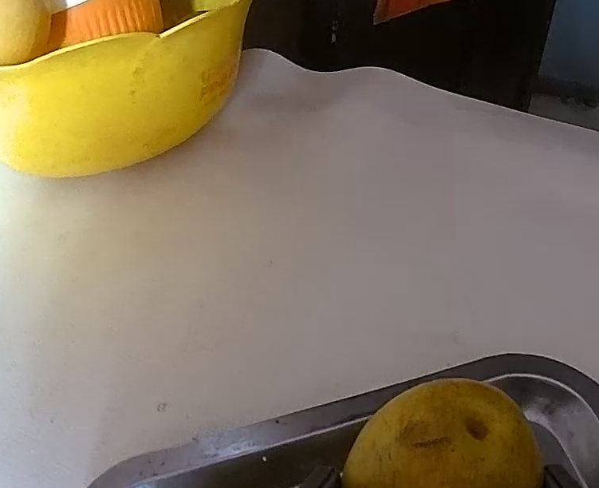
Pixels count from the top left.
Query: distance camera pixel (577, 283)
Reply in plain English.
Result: Looks like 26.7 cm.
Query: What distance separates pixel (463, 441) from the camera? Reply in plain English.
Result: I'd estimate 12.6 cm.
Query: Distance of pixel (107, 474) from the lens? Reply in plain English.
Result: Its depth is about 19.4 cm.
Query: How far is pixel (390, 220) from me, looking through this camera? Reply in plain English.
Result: About 30.2 cm from the camera.
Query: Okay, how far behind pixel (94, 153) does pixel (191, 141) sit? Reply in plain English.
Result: Estimated 5.6 cm.
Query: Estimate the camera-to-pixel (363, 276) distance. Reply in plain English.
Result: About 27.2 cm from the camera.
